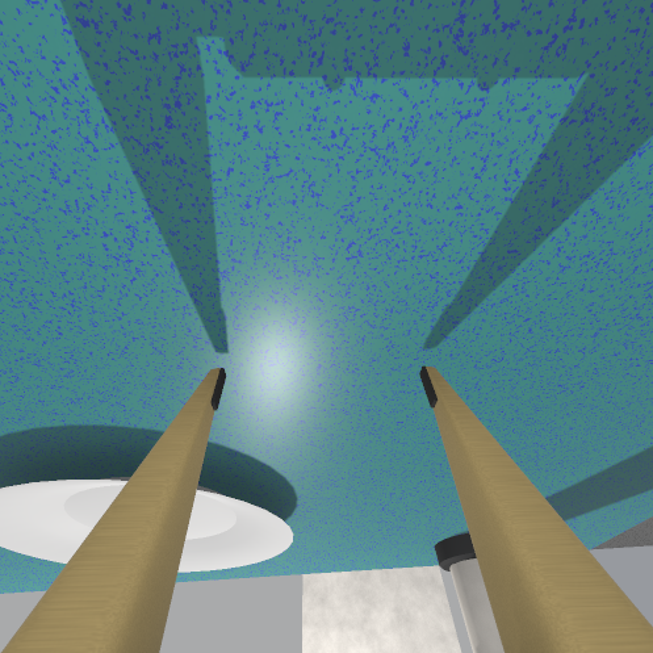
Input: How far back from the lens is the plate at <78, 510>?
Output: 23.3 centimetres
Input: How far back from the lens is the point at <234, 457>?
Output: 19.6 centimetres
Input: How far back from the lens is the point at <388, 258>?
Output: 10.5 centimetres
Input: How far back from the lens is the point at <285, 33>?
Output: 6.7 centimetres
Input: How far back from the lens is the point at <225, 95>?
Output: 7.3 centimetres
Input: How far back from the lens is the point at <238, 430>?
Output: 17.4 centimetres
